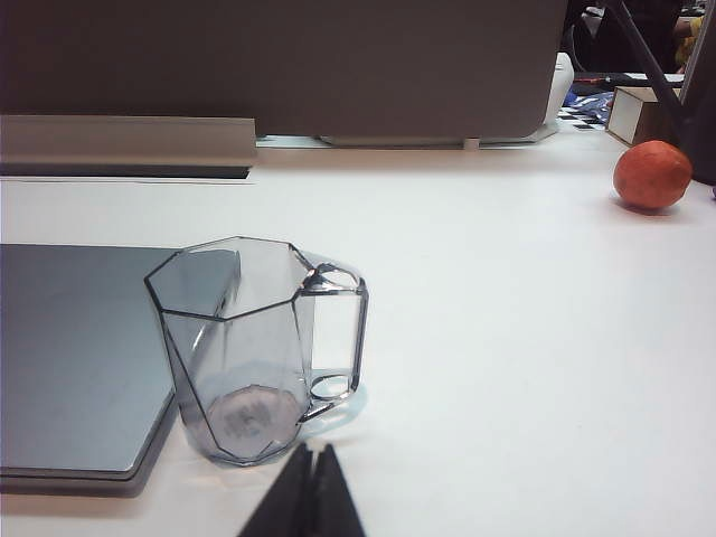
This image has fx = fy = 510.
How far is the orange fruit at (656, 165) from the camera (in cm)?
54.6
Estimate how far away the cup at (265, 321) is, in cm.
28.4
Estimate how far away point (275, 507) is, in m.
0.081
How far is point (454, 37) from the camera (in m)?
0.690
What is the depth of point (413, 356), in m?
0.357
